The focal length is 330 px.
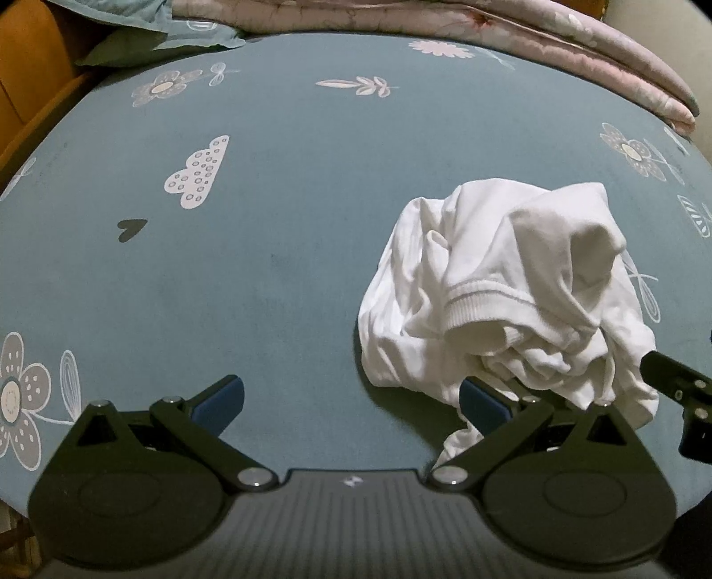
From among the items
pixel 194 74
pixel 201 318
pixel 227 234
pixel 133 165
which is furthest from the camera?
pixel 194 74

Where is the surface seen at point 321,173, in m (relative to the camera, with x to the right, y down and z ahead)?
(-0.032, -0.137, 0.336)

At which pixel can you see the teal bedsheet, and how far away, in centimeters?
(289, 200), 31.6 centimeters

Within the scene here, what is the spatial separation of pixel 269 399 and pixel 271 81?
0.504 m

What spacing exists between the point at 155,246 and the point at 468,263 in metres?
0.288

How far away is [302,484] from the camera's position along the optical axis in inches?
2.29

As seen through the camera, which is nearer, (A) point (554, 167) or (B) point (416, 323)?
(B) point (416, 323)

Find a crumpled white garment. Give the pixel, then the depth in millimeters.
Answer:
(511,289), 171 millimeters

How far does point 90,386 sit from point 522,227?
355 mm

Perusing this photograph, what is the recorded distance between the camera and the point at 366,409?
0.735 ft

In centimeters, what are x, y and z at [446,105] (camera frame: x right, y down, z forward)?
(14.2, -29.5, 42.4)

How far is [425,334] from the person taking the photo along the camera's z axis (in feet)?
0.697

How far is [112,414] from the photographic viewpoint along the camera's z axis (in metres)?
0.073

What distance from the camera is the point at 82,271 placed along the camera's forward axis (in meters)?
0.275

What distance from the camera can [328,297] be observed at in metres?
0.265

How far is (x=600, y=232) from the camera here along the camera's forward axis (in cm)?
15.2

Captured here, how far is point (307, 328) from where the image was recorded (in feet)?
0.826

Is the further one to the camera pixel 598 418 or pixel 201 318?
pixel 201 318

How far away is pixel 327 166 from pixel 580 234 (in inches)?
10.55
